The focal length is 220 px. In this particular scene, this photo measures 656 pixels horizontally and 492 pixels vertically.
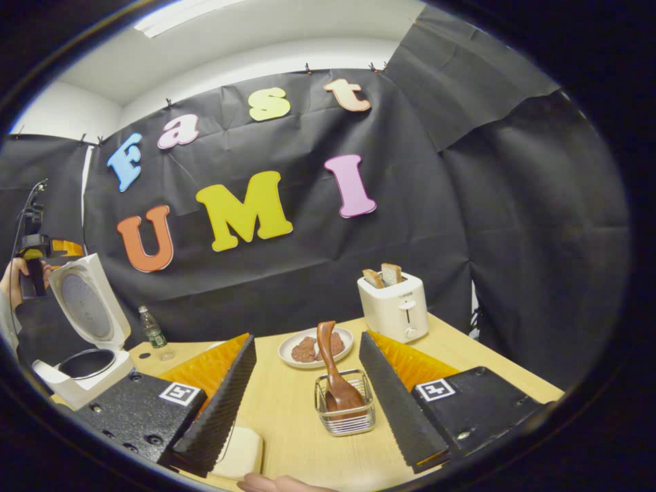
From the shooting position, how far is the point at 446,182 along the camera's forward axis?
0.90 m

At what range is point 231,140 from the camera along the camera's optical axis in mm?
832

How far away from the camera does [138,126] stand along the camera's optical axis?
0.67 m

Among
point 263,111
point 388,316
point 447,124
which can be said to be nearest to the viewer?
point 388,316

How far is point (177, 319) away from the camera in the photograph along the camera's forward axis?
0.78m

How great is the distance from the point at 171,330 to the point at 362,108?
61.12 inches

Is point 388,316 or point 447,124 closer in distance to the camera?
point 388,316

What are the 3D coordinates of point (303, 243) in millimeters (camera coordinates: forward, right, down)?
(882, -99, -11)

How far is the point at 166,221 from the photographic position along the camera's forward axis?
2.507ft

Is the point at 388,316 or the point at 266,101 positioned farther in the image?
the point at 266,101

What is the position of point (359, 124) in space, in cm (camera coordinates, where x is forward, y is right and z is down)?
(90.3, 16.8, -65.5)

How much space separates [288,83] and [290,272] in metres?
1.15

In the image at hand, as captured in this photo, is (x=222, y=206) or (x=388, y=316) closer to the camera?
(x=388, y=316)

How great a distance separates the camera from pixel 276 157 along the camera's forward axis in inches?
34.11

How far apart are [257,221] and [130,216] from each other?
63.4cm

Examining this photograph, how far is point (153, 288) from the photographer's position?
0.74 meters

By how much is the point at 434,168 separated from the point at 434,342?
0.85 metres

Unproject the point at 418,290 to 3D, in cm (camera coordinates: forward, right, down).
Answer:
(46.9, 21.0, 11.2)

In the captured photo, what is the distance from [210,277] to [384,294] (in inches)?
28.13

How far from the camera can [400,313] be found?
46.2 cm

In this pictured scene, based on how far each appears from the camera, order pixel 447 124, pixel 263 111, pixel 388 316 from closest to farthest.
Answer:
pixel 388 316 < pixel 447 124 < pixel 263 111

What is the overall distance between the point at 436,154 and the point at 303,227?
30.47 inches

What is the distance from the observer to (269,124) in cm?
86.3
